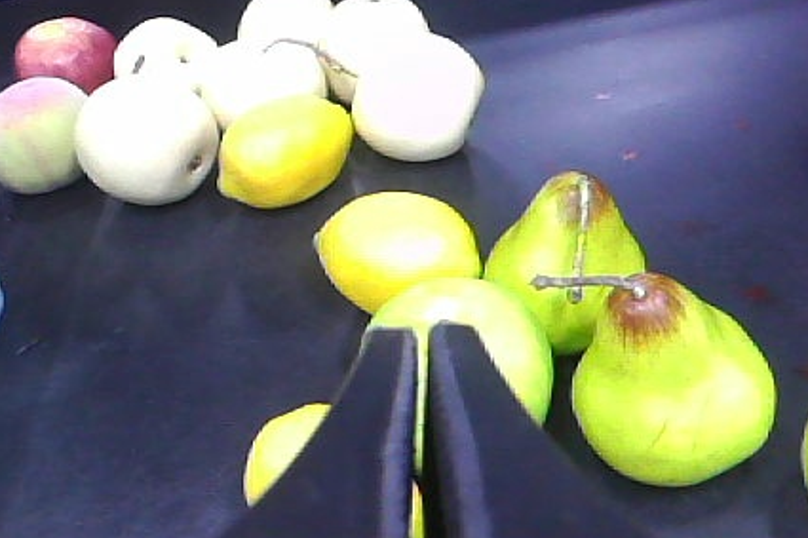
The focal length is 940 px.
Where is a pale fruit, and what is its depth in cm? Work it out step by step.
Position in the image: (394, 238)
Opposite edges: (324, 269), (464, 220)
Size in the image = √((464 − 324)² + (269 − 220)²) = 148 px
True size ≈ 7.6 cm
Depth = focal length × true size / size in the image = 940 × 7.6 / 148 = 48.3 cm
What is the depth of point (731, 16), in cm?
72.1
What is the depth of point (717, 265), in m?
0.49
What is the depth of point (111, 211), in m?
0.62
